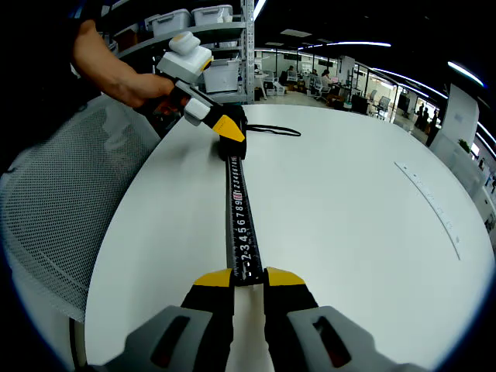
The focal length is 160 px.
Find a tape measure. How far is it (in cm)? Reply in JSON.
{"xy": [240, 236], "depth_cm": 14.4}
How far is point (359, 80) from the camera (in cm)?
367.0
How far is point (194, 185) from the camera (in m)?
0.226
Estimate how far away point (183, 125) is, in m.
0.433
